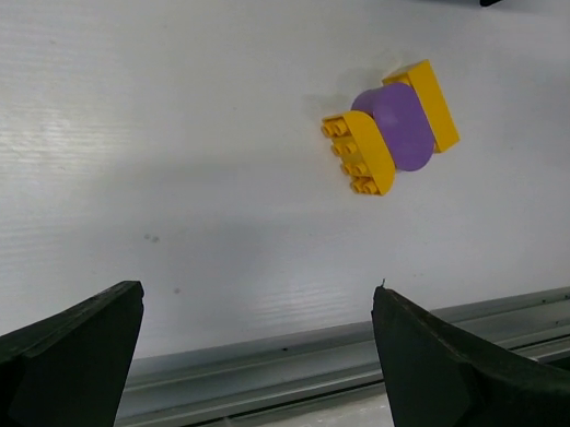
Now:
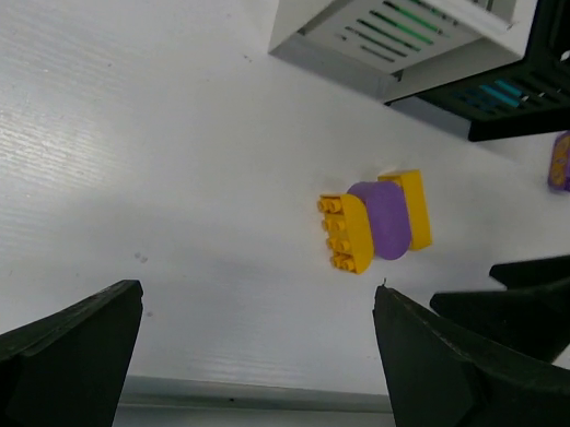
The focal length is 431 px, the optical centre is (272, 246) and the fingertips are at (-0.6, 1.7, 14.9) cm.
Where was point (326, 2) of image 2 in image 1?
out of view
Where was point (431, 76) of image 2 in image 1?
out of view
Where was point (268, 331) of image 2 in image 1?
[302, 275]
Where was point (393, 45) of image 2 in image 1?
out of view
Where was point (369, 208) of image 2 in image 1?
[379, 121]
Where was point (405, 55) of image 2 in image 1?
out of view
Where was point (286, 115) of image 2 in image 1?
[261, 39]
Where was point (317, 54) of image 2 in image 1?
out of view
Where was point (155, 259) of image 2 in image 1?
[168, 233]
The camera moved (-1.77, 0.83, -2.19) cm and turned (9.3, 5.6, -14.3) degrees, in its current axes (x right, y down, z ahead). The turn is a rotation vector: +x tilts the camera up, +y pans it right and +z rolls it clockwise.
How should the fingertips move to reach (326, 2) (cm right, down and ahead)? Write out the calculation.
In image 1: out of view, so can't triangulate
Estimated depth ≈ 23.5 cm
Right of the camera ≈ 3.0 cm
Down from the camera ≈ -13.5 cm
Offset = (right, down, depth) − fingertips = (3.0, -13.5, 23.5) − (-0.6, 1.7, 14.9) = (3.6, -15.2, 8.6) cm
Between the fingers? no
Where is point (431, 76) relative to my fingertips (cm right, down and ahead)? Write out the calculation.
In image 1: out of view, so can't triangulate
Estimated depth ≈ 30.2 cm
Right of the camera ≈ 11.3 cm
Down from the camera ≈ -12.0 cm
Offset = (right, down, depth) − fingertips = (11.3, -12.0, 30.2) − (-0.6, 1.7, 14.9) = (11.9, -13.7, 15.3) cm
Between the fingers? no
